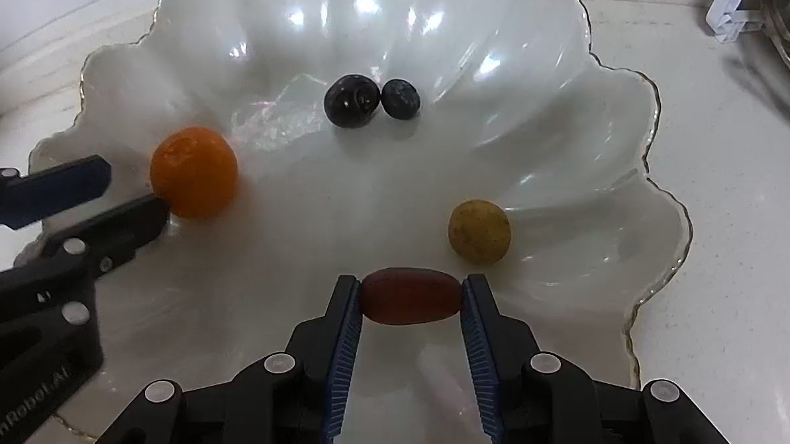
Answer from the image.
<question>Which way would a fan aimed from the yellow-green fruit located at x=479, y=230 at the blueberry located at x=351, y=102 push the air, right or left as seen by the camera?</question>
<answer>left</answer>
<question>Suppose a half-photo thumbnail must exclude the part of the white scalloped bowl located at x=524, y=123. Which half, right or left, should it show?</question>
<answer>left</answer>
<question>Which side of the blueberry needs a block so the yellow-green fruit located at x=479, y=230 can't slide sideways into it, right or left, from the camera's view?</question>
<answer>right</answer>
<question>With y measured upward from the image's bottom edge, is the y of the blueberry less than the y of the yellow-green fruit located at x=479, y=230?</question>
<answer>no</answer>
